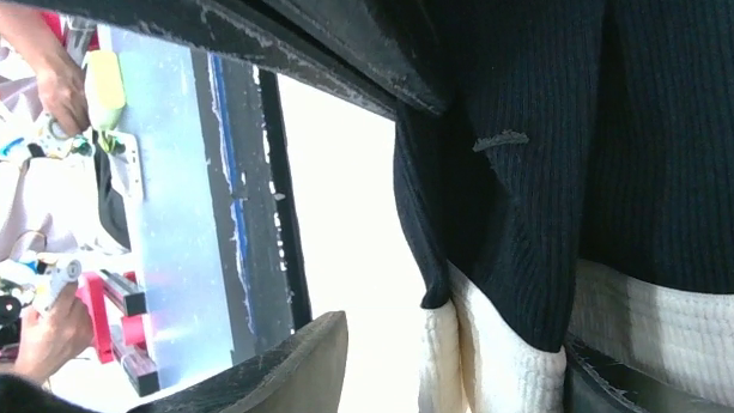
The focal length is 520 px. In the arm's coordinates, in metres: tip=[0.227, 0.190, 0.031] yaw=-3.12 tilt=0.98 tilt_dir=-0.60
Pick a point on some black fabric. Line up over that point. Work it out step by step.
Black fabric: pixel (593, 1)
Where the gripper would land: (501, 293)
Offset right in the picture: about 0.039 m
Offset up in the picture: about 0.083 m
Picture right, in the arm's axes = (cos(yaw), sin(yaw)) = (cos(-3.12), sin(-3.12)) = (-1.000, -0.022)
Picture up, in the arm's axes = (-sin(yaw), cos(yaw)) = (0.022, -1.000)
Move = offset right * picture right + offset up * picture up = 0.039 * (-1.000, -0.022) + 0.083 * (0.022, -1.000) = (-0.037, -0.084) m
Target = tip + move = (0.227, 0.190) + (-0.037, -0.084) = (0.190, 0.106) m
Distance to move = sqrt((-0.037)^2 + (-0.084)^2) = 0.092 m
Already lined up (within 0.02 m)? 0.092 >= 0.02, so no
